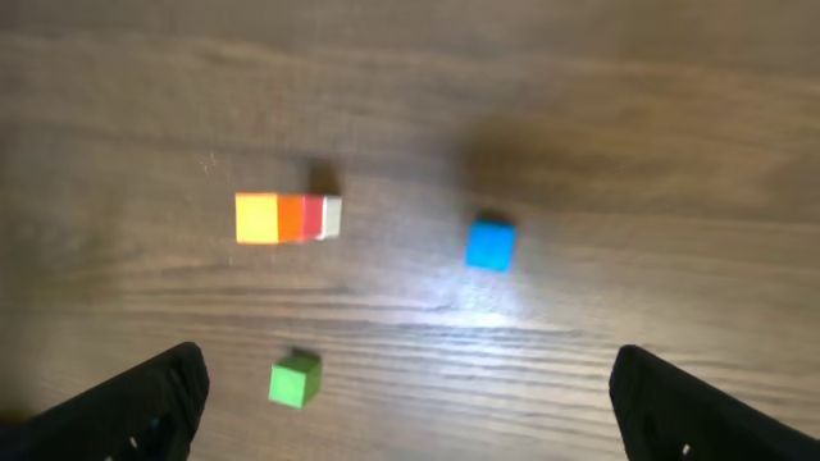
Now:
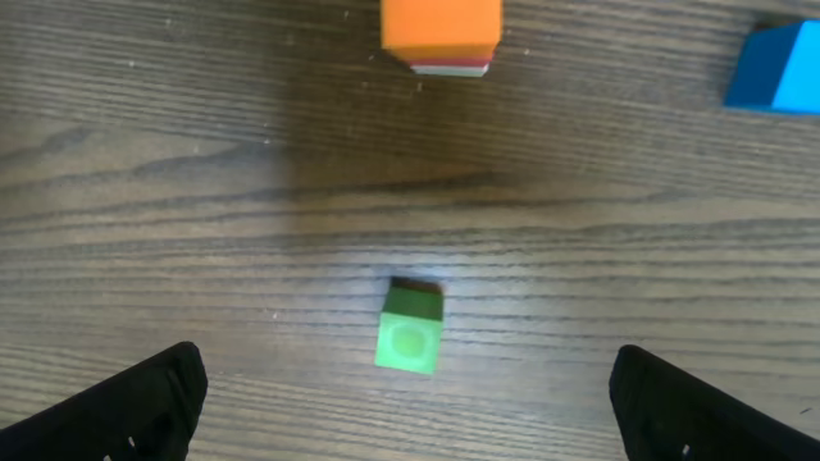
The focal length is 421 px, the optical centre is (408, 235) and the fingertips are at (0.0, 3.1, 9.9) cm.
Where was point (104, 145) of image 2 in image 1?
[150, 258]
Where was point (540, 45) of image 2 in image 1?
[367, 219]
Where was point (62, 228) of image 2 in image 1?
[121, 302]
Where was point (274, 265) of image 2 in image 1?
[230, 333]
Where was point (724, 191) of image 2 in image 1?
[478, 309]
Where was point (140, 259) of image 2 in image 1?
[159, 323]
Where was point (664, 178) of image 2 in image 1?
[443, 298]
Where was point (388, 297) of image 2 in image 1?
[285, 358]
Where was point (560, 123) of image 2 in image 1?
[382, 261]
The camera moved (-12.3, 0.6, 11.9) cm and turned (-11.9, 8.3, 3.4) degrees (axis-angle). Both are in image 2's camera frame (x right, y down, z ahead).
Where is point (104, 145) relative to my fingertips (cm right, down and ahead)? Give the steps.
Match in image 1: (150, 258)
Lens distortion: small
Without the rotation = (150, 258) rotated by (11.9, -8.3, -3.4) degrees = (54, 187)
Parallax in x = 54 − 104 = -50 px
Pixels from centre = 54 − 408 = -354 px
Depth = (focal length × move right − pixels from centre × move ahead) ÷ parallax = (421 × (-12.3) − (-354) × 11.9) ÷ (-50) = (-5178.3 − (-4212.6)) ÷ (-50) = -965.7 ÷ (-50) = 19.3 cm
Right of the camera ≈ -14.1 cm
Down from the camera ≈ -4.2 cm
Offset = (right, down, depth) − fingertips = (-14.1, -4.2, 19.3) − (0.0, 3.1, 9.9) = (-14.1, -7.3, 9.4) cm
Would closing now pinch that exact spot? no
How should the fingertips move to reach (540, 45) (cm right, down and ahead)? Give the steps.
Match in image 1: (367, 219)
Lens distortion: small
Without the rotation = (367, 219) rotated by (11.9, -8.3, -3.4) degrees = (298, 132)
Parallax in x = 298 − 540 = -242 px
Pixels from centre = 298 − 408 = -110 px
Depth = (focal length × move right − pixels from centre × move ahead) ÷ parallax = (421 × (-12.3) − (-110) × 11.9) ÷ (-242) = (-5178.3 − (-1309)) ÷ (-242) = -3869.3 ÷ (-242) = 16.0 cm
Right of the camera = (x − centre x) × depth ÷ focal length = (540 − 408) × 16.0 ÷ 421 = 5.0 cm
Down from the camera = (y − centre y) × depth ÷ focal length = (45 − 235) × 16.0 ÷ 421 = -7.2 cm
Offset = (right, down, depth) − fingertips = (5.0, -7.2, 16.0) − (0.0, 3.1, 9.9) = (5.0, -10.3, 6.1) cm
Would closing now pinch that exact spot? no
